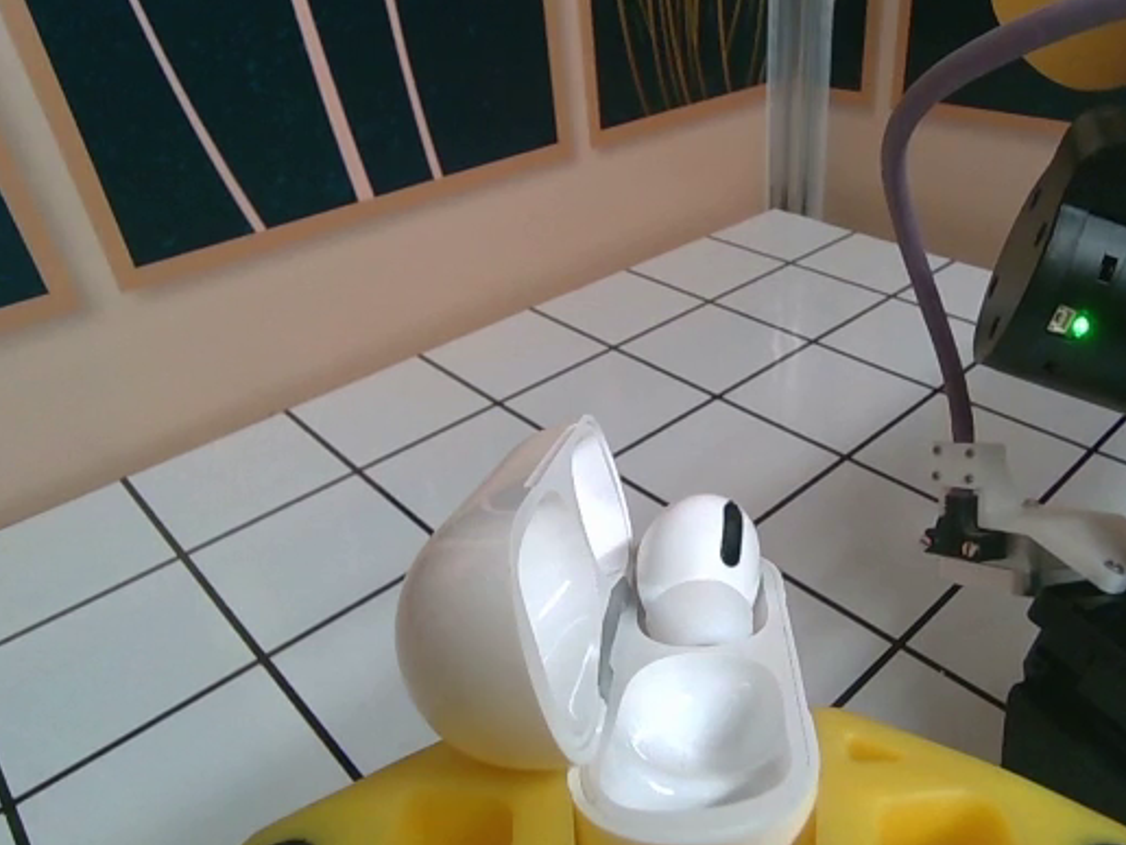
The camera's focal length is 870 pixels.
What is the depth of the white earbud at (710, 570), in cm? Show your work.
Physical size ≈ 1.5 cm
Opposite edges: (636, 570), (760, 570)
Apparent size = 760 − 636 = 124 px
Distance = focal length × physical size ÷ apparent size = 870 × 1.5 ÷ 124 = 10.5 cm
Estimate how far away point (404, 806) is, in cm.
6.9
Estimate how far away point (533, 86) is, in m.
0.624
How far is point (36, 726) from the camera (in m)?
0.357
